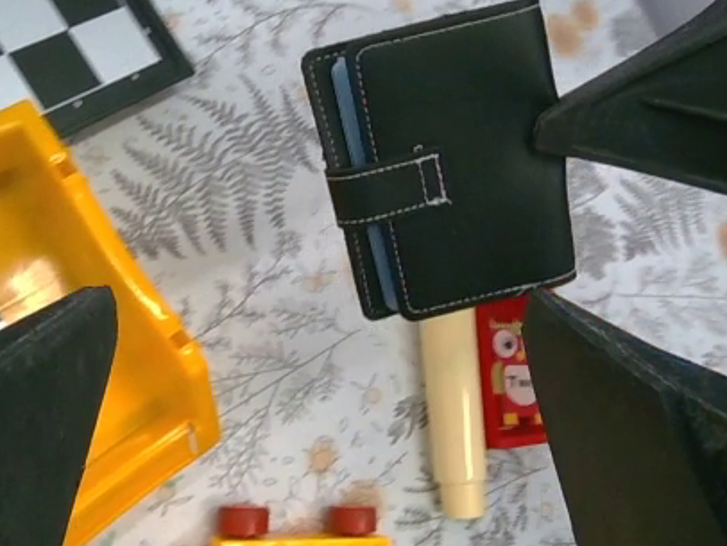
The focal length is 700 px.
Query: Should the camera swing right or left to bring the yellow bin seen at (0, 183) toward the centre of the view?
Result: left
Query: For the shortest reach from an image edge to the yellow bin seen at (0, 183), should the arm enter from the left or right edge?
Result: left
